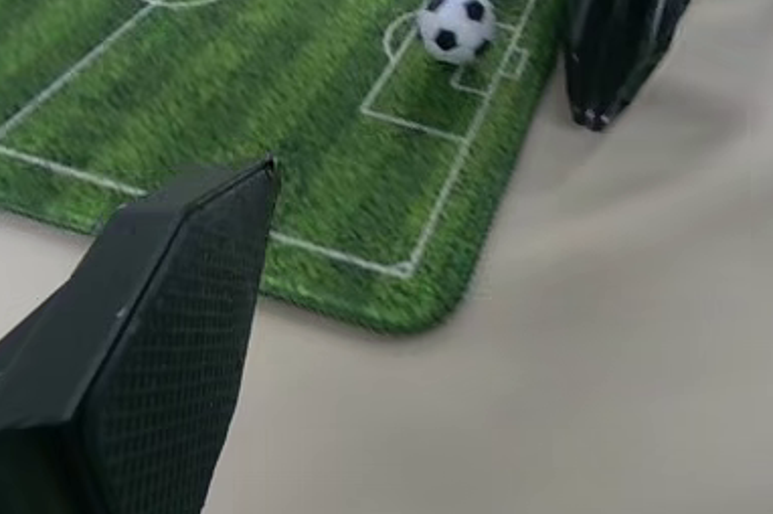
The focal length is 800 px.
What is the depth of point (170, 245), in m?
0.071
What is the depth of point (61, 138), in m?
0.183
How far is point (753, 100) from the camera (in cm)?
23.6
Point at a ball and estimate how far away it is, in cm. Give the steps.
Position in the image: (458, 17)
Edges: (417, 24), (494, 24)
Size in pixels = 494 - 417 = 77 px
Actual size ≈ 2.1 cm
Distance = focal length · actual size / size in pixels = 800 · 2.1 / 77 = 21.8 cm
